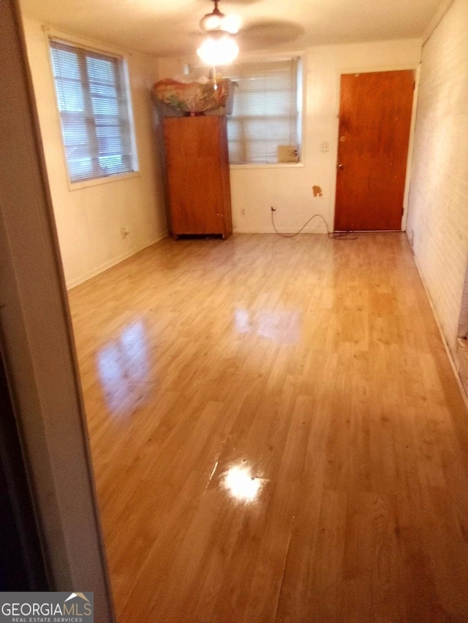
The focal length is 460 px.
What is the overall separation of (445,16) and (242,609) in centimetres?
454

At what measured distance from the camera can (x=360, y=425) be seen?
2150 mm

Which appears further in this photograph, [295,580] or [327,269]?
[327,269]

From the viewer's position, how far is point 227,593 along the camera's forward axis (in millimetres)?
1391

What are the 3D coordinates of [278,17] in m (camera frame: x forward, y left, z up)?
(4.15, -0.40, 2.65)

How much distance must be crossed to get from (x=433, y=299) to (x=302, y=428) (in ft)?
6.31

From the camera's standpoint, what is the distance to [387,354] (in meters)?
2.82

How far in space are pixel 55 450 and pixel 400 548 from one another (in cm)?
126

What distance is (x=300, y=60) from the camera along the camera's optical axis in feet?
18.7

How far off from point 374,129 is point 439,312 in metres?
3.44

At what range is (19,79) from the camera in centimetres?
62

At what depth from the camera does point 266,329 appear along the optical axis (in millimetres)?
3246

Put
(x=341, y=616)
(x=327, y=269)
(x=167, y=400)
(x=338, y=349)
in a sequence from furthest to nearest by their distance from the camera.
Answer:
(x=327, y=269), (x=338, y=349), (x=167, y=400), (x=341, y=616)

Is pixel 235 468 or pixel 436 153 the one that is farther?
pixel 436 153

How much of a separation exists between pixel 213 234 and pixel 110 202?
1506 millimetres

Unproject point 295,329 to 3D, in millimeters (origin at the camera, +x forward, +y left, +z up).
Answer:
(3242, -435, -124)

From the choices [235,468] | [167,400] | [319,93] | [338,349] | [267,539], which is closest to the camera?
[267,539]

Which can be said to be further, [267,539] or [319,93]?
[319,93]

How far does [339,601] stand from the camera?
1351 millimetres

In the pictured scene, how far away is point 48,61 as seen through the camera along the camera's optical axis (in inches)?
155

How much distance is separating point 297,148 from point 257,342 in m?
3.91

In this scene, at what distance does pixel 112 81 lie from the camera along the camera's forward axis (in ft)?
16.6

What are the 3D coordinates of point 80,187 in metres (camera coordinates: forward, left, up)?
(4.47, 1.50, 1.21)
